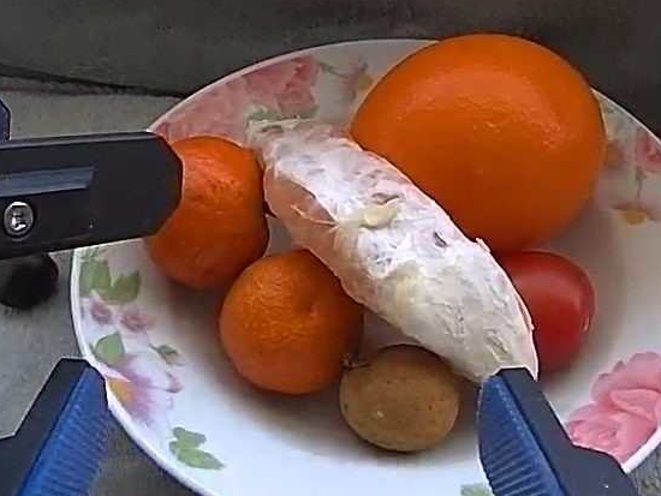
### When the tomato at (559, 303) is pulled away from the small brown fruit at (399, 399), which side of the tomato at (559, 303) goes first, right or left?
right

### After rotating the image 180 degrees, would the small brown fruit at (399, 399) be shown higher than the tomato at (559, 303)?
yes

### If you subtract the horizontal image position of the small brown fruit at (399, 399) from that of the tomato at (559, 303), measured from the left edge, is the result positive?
yes

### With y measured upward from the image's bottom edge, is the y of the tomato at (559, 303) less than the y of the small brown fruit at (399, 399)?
no

